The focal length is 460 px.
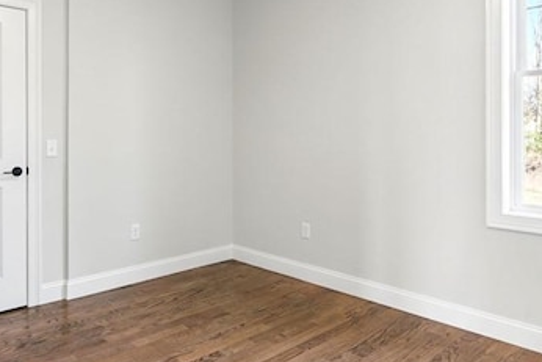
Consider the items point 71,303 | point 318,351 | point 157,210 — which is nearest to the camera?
point 318,351

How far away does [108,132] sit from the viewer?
3.49m

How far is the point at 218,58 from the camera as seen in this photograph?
4.24 m

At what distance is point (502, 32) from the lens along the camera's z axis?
2755 mm

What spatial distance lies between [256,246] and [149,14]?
224 centimetres

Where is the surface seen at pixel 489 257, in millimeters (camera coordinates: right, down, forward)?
(1285, 442, 2928)

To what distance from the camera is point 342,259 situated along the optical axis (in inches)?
144

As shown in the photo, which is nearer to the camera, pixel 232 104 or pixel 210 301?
pixel 210 301

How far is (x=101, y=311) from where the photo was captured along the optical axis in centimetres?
316

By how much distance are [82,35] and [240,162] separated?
1.81 meters

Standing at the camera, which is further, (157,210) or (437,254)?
(157,210)

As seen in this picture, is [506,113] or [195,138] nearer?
[506,113]

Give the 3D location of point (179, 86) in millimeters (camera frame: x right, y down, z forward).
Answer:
(-811, -829, 3947)

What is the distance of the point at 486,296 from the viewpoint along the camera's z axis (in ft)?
9.69

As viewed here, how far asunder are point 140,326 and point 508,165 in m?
2.43

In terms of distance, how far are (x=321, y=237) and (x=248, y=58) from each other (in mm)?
1744

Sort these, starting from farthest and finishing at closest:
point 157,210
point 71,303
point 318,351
point 157,210
point 71,303
point 318,351

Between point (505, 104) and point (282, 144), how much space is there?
175 centimetres

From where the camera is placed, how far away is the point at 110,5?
3404 mm

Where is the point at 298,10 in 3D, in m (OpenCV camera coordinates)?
(0.22, -1.42, 3.76)

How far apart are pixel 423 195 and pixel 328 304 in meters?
1.01

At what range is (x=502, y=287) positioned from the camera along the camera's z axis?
2.89m

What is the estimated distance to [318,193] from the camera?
12.4 feet
